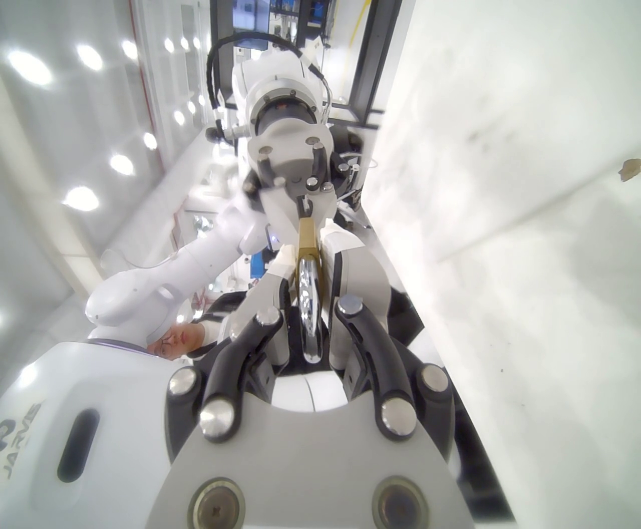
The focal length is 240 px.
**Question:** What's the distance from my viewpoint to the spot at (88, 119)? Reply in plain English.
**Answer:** I'd estimate 2.81m.

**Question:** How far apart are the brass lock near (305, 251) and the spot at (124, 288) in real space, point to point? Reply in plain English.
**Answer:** Somewhere around 0.44m.

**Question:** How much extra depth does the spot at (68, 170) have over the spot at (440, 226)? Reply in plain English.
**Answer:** 2.39m, approximately.

